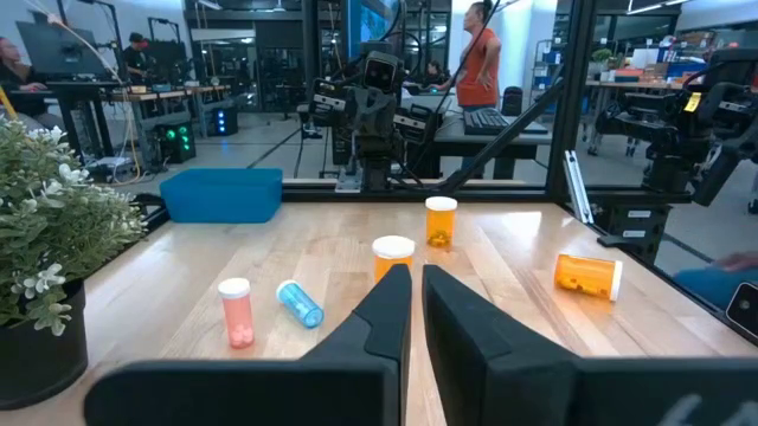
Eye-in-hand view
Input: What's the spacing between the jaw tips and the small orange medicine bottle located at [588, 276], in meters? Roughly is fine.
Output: 0.40 m.
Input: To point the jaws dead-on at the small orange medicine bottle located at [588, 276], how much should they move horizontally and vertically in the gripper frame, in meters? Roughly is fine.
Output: 0.23 m right, 0.16 m down.
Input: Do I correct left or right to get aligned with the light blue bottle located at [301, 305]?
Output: Left.
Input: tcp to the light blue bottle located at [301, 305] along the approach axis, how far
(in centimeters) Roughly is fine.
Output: 24 cm.
